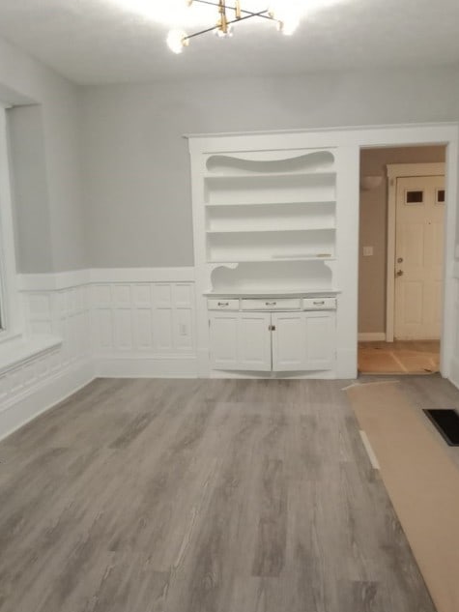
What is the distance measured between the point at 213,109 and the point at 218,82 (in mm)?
246

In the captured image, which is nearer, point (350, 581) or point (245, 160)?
point (350, 581)

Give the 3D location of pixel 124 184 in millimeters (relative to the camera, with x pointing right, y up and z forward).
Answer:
(-1042, 1202, 5102)

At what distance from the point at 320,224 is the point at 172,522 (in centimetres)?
343

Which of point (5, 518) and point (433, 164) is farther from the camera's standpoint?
point (433, 164)

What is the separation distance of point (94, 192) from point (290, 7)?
2990mm

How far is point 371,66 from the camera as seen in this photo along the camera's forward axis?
4654mm

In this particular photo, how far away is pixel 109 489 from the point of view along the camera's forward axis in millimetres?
2794

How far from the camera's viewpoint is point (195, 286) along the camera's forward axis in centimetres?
511

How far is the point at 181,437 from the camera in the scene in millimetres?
3553

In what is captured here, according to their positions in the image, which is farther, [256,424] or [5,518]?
[256,424]

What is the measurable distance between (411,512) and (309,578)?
736mm

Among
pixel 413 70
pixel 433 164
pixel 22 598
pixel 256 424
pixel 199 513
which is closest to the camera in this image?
pixel 22 598

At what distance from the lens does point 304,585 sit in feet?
6.38

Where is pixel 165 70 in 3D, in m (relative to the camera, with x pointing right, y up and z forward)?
(-0.57, 2.09, 4.62)

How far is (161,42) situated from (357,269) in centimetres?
257

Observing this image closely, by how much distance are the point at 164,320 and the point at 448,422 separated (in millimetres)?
2802

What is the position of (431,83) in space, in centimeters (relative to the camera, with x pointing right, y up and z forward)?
(183, 202, 471)

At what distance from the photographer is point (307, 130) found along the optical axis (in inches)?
191

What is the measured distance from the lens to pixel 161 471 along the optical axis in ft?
9.87

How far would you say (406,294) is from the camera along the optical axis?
670 centimetres

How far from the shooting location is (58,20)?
3.60 metres

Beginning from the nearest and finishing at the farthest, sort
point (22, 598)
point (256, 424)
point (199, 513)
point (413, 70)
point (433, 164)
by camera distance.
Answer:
point (22, 598) < point (199, 513) < point (256, 424) < point (413, 70) < point (433, 164)
